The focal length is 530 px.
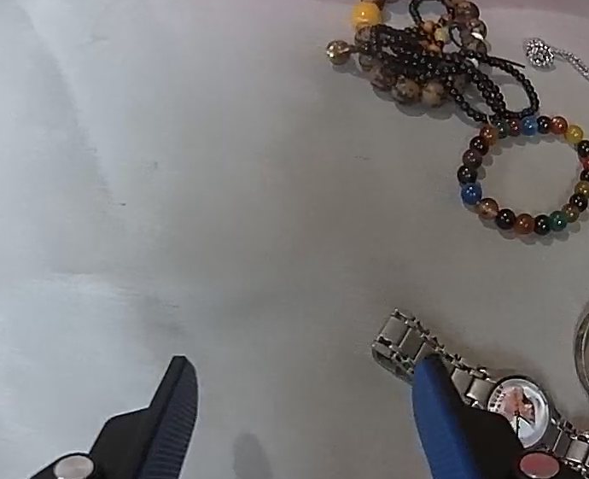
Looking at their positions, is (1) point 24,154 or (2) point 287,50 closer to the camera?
(1) point 24,154

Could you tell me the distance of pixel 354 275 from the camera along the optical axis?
0.17m

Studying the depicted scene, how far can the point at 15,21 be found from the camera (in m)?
0.21

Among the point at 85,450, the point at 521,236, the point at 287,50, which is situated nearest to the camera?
the point at 85,450

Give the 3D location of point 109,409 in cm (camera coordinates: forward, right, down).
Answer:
(14.4, -5.5, 5.1)

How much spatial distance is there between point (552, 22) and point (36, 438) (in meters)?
0.30

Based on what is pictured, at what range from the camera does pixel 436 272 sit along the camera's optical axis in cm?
17.5

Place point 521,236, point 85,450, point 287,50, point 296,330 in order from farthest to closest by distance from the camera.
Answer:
point 287,50 > point 521,236 > point 296,330 > point 85,450

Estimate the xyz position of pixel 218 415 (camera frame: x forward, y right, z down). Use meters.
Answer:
(0.148, -0.023, 0.052)

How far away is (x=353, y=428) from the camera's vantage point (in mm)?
150

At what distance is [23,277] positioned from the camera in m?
0.16

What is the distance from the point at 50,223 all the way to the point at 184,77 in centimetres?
7.9

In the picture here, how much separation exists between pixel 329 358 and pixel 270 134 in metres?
0.09

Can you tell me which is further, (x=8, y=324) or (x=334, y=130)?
(x=334, y=130)

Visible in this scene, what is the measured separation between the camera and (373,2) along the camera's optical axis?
0.732 feet

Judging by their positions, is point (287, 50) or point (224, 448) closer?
point (224, 448)

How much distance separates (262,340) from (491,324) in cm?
7.8

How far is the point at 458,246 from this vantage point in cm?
18.0

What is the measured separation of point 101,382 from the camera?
147 mm

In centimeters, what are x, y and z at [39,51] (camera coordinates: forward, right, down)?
(19.9, -11.2, -8.2)

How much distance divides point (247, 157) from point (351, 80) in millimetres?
58

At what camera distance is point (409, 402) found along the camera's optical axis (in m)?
0.15

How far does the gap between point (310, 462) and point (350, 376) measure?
29 mm
